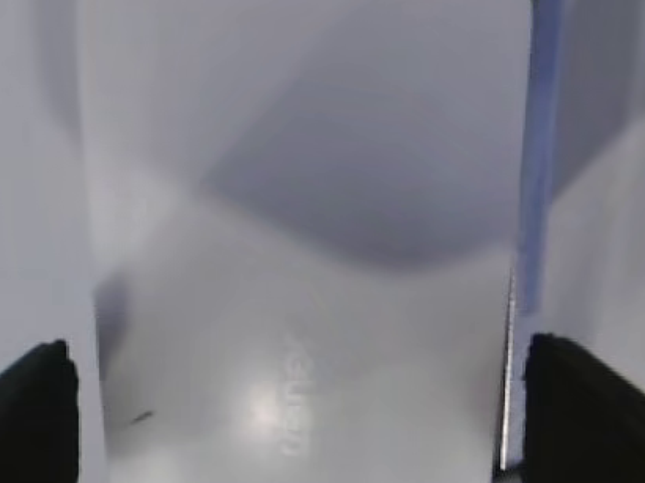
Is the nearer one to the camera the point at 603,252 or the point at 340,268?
the point at 340,268

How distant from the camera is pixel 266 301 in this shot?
114mm

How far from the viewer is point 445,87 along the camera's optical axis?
0.348 ft

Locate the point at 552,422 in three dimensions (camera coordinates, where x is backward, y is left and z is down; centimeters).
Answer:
(-10.8, -3.2, 2.5)

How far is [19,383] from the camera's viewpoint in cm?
10.1

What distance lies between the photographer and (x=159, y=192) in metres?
0.110

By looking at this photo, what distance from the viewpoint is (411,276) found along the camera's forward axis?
113 mm

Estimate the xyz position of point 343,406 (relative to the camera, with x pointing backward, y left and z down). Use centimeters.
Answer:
(-12.0, -0.3, 2.6)

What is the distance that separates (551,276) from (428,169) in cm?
6.2

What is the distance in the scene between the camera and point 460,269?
113mm

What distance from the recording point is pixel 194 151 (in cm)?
10.9

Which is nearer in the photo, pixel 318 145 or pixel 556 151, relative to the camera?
pixel 318 145

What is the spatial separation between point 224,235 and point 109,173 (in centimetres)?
1.9

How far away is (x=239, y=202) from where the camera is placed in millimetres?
110

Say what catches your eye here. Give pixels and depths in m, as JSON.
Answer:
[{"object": "white eraser", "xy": [302, 241], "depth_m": 0.112}]

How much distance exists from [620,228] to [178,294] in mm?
91

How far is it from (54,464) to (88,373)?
47 mm
